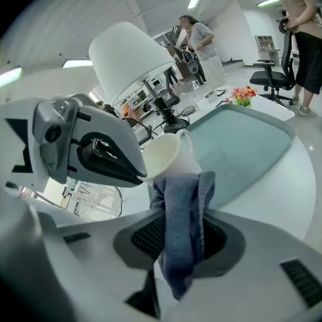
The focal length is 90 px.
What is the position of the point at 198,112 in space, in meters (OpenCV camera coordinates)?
(0.143, -0.196, 0.330)

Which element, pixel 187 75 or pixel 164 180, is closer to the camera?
pixel 164 180

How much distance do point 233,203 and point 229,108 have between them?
29.0cm

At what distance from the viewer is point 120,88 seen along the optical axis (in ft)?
0.555

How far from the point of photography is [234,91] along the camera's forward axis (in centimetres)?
36.8

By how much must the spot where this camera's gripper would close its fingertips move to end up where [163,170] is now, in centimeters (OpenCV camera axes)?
(-1.1, -4.0, 0.9)

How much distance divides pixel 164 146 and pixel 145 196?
14.2 centimetres

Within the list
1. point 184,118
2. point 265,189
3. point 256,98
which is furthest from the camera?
point 256,98

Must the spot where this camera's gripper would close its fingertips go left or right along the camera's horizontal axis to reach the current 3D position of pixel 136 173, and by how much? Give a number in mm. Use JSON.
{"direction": "left", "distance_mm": 45}

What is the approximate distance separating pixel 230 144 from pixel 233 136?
25 mm

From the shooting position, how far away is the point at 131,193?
10.57 inches

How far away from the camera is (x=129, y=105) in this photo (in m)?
3.165

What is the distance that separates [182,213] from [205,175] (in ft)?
0.157

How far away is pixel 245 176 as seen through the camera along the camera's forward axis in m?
0.111

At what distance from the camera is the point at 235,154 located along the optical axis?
0.145 meters

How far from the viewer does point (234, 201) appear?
104 millimetres

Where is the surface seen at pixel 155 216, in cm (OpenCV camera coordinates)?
(-0.6, 4.9, 7.8)

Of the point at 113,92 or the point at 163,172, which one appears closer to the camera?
the point at 163,172

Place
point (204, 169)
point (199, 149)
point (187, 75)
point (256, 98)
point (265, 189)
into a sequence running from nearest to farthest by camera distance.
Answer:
point (265, 189), point (204, 169), point (199, 149), point (256, 98), point (187, 75)

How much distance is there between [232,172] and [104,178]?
0.632 ft

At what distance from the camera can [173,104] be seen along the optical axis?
1.508 m

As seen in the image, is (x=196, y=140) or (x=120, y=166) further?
(x=196, y=140)

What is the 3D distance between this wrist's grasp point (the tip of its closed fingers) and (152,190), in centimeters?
12.1

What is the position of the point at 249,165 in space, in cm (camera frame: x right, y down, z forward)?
(14.5, 0.9, 11.5)

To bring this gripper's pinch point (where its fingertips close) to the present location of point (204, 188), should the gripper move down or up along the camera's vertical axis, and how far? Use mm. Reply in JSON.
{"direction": "up", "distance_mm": 24}

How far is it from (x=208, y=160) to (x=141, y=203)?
0.608 ft

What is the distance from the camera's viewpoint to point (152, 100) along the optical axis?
0.884ft
